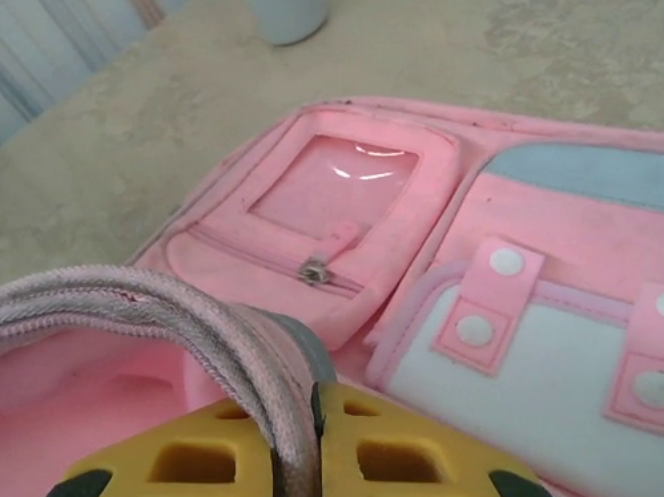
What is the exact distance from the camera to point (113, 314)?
7.9cm

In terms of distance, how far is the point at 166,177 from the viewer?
47.2 cm

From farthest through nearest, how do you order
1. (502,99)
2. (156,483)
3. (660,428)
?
(502,99) → (660,428) → (156,483)

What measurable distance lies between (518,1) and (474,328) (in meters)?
0.370

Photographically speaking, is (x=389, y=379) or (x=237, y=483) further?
(x=389, y=379)

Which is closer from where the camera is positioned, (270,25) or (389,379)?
(389,379)

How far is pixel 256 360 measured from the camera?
0.073 metres

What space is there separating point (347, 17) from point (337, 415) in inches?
20.98

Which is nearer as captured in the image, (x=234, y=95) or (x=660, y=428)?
(x=660, y=428)

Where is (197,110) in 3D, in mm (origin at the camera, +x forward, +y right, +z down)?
(526, -139, -143)

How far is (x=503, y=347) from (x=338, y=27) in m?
0.433

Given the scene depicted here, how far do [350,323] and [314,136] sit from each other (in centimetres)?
14.0

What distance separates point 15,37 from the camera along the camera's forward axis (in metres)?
0.637

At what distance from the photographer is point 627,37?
386 mm

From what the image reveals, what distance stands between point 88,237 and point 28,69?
36.1cm

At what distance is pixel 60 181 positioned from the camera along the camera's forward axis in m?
0.535

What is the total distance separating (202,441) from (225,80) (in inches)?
20.73

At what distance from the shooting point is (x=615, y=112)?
34.7 cm

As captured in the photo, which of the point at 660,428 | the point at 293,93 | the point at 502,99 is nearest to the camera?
the point at 660,428

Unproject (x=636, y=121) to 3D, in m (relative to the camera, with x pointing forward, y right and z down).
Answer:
(0.337, 0.194, -0.081)

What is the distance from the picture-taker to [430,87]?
0.426m

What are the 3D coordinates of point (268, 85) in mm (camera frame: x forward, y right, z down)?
(511, -64, -163)

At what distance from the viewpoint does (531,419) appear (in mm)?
185
